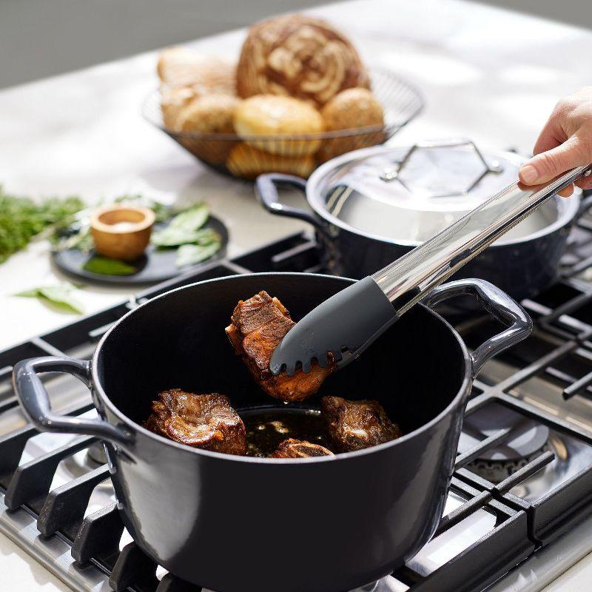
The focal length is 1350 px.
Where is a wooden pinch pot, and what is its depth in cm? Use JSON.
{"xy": [121, 231], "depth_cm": 134.0}
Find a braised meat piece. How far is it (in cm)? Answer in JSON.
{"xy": [263, 342], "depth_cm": 101.4}
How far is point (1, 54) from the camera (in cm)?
188.4
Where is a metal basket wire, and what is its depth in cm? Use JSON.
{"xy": [293, 145], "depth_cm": 145.7}
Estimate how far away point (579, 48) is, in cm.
199.5
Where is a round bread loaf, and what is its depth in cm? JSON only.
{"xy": [297, 60], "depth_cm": 150.5}
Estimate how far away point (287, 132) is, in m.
1.45
